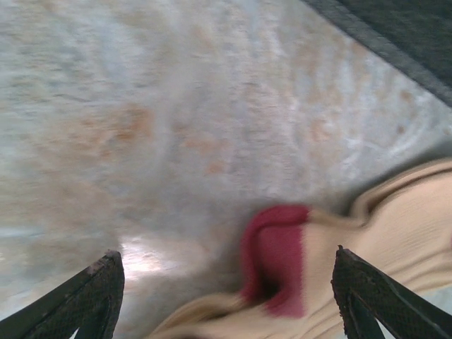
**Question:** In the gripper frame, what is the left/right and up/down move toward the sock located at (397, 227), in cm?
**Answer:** Right 9.5 centimetres, down 2.6 centimetres.

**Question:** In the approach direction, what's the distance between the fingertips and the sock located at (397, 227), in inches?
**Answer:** 2.0 inches.

